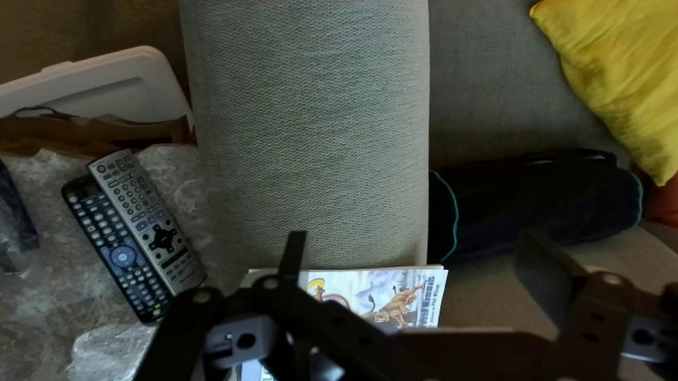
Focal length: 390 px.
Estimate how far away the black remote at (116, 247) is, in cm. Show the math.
Physical span ≈ 4.3 cm
Edge pixels: (101, 258), (133, 237)
Apparent span = √((133 − 101)² + (258 − 237)²) = 38 px
Depth = focal length × physical span / apparent span = 390 × 4.3 / 38 = 44.1 cm
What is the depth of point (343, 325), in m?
0.089
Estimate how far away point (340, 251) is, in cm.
41.6
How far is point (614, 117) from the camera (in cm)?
71.6
